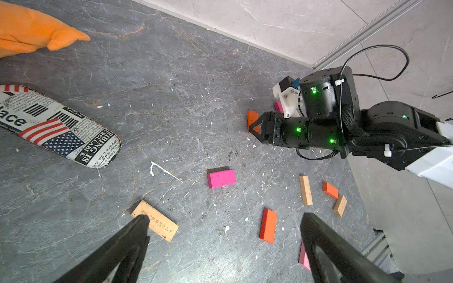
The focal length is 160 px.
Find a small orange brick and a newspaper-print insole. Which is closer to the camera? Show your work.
Small orange brick: at (330, 190), depth ~ 51.8 cm
Newspaper-print insole: at (56, 127), depth ~ 21.6 cm
Compare the depths: 21.6 < 51.8
Answer: newspaper-print insole
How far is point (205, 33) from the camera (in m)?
0.463
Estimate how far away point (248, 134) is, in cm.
43.0
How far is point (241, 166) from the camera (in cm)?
38.7
